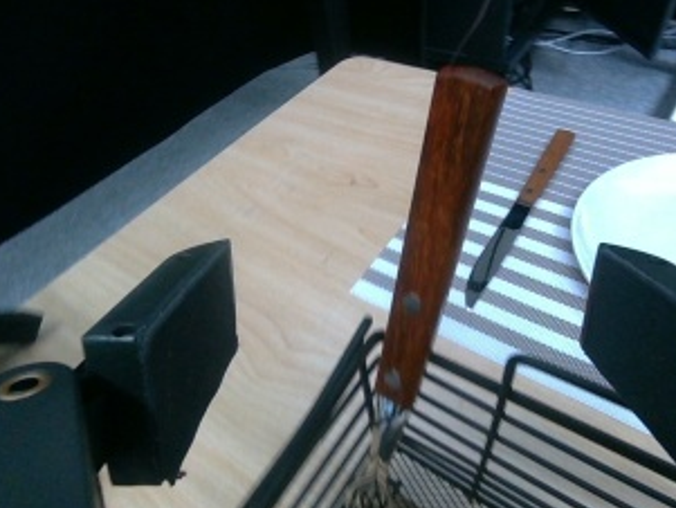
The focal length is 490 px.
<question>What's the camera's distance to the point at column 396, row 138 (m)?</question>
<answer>~0.452 meters.</answer>
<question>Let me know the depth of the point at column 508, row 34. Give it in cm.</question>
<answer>~148.0 centimeters.</answer>
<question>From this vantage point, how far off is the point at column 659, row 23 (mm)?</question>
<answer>~1333 millimeters.</answer>
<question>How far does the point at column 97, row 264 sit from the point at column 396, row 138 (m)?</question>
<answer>~0.275 meters.</answer>
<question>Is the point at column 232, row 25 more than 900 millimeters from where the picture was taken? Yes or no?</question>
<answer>Yes.</answer>
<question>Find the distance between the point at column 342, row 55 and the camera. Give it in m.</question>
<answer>~1.462 meters.</answer>
